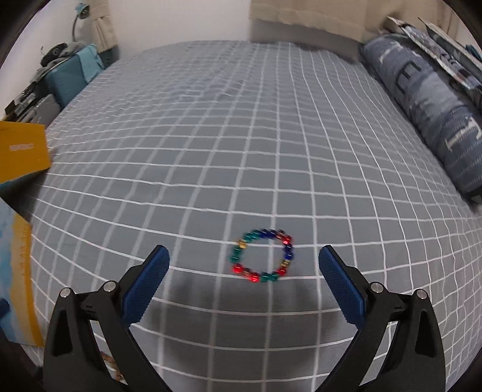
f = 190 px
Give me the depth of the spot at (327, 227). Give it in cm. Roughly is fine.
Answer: I'd say 21 centimeters.
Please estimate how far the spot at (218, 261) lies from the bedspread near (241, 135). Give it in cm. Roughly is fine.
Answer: 22 centimeters
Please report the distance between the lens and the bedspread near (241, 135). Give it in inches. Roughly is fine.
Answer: Its depth is about 12 inches.
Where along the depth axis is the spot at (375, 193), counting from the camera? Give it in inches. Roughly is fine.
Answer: It's about 9 inches away.
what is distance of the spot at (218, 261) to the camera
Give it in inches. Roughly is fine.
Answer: The depth is 7 inches.
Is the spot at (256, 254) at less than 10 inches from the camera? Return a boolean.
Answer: true
